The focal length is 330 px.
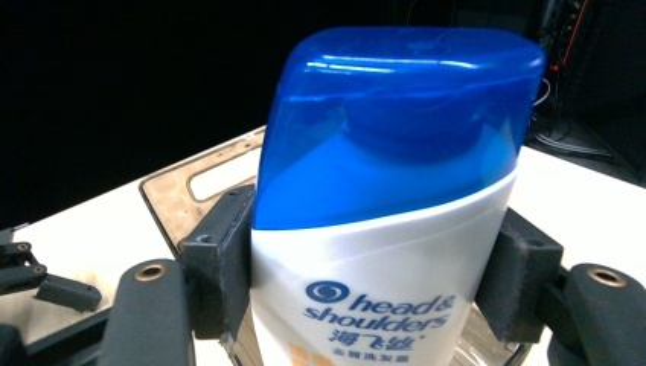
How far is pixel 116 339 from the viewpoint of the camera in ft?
0.16

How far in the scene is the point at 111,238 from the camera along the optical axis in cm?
32.7

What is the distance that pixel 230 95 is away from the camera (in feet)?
2.69

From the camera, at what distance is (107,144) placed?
0.71 meters

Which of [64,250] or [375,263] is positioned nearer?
[375,263]

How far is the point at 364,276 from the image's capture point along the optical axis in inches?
2.65

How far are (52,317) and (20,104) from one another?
1.730 ft

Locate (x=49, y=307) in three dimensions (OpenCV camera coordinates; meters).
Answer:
(-0.224, 0.102, 0.269)

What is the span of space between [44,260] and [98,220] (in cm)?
5.6

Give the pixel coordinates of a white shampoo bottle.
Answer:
[381,252]

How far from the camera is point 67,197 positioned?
719 millimetres

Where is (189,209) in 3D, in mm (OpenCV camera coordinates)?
(-122, 25, 304)

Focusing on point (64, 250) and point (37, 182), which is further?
point (37, 182)

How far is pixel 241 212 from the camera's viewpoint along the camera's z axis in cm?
8.1

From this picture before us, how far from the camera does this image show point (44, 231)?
0.34 metres

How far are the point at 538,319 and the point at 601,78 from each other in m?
1.70

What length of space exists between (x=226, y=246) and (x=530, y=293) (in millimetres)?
65

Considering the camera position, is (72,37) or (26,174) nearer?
(72,37)
